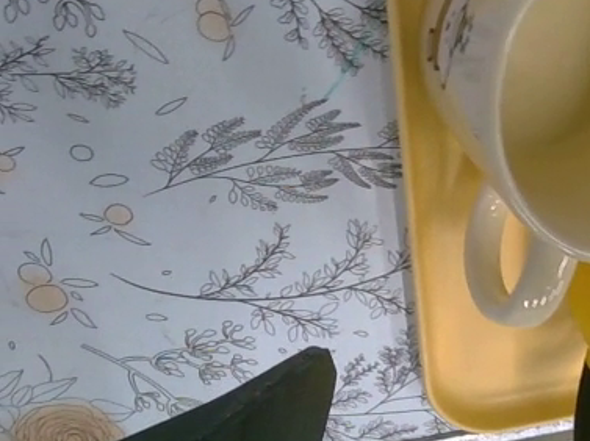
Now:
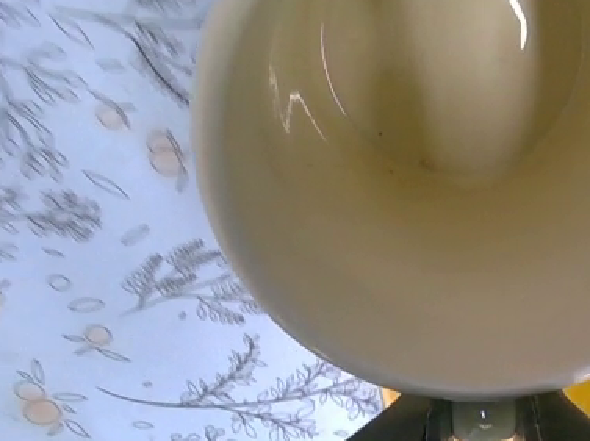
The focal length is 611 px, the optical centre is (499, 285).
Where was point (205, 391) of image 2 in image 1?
[227, 283]
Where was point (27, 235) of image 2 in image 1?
[50, 95]
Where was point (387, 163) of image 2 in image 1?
hidden
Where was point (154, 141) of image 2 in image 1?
[203, 2]
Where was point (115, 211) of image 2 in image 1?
[151, 77]
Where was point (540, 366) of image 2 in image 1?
moved
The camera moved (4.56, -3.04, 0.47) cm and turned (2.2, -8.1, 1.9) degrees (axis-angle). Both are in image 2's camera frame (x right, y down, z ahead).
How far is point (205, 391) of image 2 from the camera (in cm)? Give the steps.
Match in image 1: (227, 283)
Lens distortion: small
Without the rotation = (227, 283) rotated by (-2.2, 8.1, -1.9) degrees = (325, 313)
Shift in x = 325 − 205 = 120 px
Pixels from centre = 325 − 499 = -174 px
Depth = (focal length × move right − pixels from centre × move ahead) ÷ shift = (611 × 4.56 − (-174) × 0.47) ÷ 120 = (2786.16 − (-81.78)) ÷ 120 = 2867.94 ÷ 120 = 23.9 cm
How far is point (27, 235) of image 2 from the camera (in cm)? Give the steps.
Match in image 1: (50, 95)
Lens distortion: too large to triangulate
Depth by eye ≈ 20.3 cm
